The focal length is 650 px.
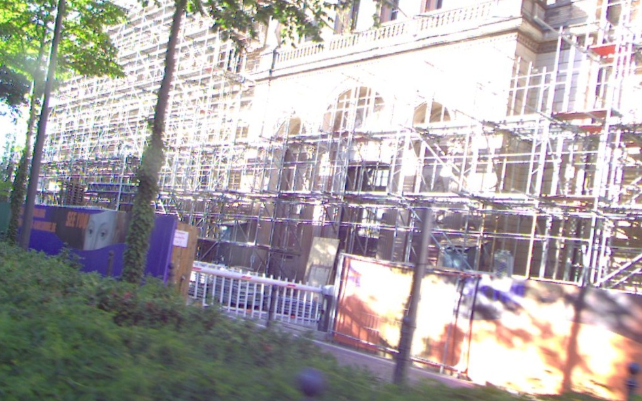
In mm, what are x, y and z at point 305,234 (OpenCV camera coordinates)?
(-627, 1343, 25819)

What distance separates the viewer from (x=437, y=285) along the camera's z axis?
13.4 m

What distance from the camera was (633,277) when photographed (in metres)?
17.7

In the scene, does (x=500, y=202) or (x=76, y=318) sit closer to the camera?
(x=76, y=318)

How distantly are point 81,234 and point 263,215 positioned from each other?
13286 mm

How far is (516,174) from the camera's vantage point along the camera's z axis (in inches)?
794

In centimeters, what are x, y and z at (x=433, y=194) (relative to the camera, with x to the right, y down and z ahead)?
(324, -13, 1860)

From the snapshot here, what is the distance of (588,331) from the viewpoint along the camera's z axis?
10788mm

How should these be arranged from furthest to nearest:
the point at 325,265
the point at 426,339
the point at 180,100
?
the point at 180,100, the point at 325,265, the point at 426,339

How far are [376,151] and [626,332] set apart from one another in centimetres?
1530

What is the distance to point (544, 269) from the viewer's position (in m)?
16.4

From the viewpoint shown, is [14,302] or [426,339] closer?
[14,302]

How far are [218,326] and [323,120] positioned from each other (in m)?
16.1

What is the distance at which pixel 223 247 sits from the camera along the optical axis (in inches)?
1106

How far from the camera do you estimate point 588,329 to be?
1080 centimetres

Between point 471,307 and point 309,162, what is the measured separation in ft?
37.9

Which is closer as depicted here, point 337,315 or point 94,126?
point 337,315

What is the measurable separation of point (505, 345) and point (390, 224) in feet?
35.6

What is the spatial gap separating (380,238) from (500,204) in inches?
206

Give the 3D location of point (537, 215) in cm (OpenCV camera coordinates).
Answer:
(537, 38, 1607)

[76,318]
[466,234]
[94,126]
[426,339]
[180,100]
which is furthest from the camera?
[94,126]

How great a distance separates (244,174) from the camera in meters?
27.1

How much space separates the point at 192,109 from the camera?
123ft
